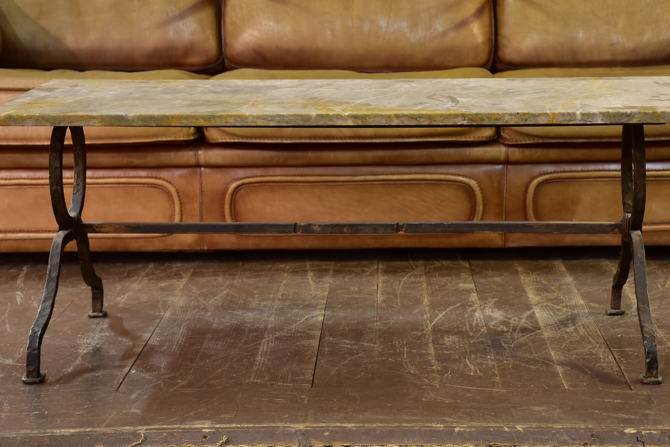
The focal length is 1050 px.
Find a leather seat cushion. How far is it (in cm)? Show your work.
Position in the image: (349, 132)
Opposite edges: (204, 129), (492, 127)
Size in pixels = √((492 − 204)² + (129 − 127)²) = 288 px
Actual size ≈ 56.1 cm
Depth = focal length × actual size / size in pixels = 1050 × 56.1 / 288 = 204.5 cm
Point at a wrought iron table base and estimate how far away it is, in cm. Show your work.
Position in the image: (87, 273)
Opposite edges: (53, 243), (640, 238)
Size in pixels = √((640 − 53)² + (243 − 238)²) = 587 px
Actual size ≈ 99.3 cm
Depth = focal length × actual size / size in pixels = 1050 × 99.3 / 587 = 177.6 cm
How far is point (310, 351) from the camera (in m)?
1.747
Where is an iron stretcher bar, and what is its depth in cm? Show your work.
Position in the image: (354, 226)
Opposite edges: (87, 226), (621, 226)
Size in pixels = 621 − 87 = 534 px
Actual size ≈ 91.3 cm
Depth = focal length × actual size / size in pixels = 1050 × 91.3 / 534 = 179.5 cm
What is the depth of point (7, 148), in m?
2.051
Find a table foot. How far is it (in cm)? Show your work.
Position in the image: (45, 309)
Opposite edges: (28, 383), (63, 230)
Size in pixels = √((63 − 28)² + (383 − 230)²) = 157 px
Actual size ≈ 25.2 cm
Depth = focal length × actual size / size in pixels = 1050 × 25.2 / 157 = 168.5 cm
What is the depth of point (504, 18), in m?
2.473
